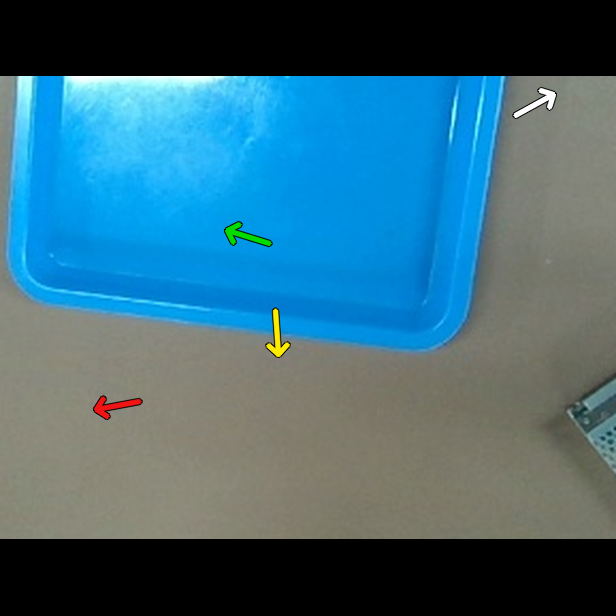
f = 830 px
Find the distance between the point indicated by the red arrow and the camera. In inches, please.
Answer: 25.3
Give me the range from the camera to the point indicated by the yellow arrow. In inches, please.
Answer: 24.9
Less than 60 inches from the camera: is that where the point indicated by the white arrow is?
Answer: Yes.
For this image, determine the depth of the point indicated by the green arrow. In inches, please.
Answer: 24.1
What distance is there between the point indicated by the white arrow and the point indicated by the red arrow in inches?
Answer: 16.3
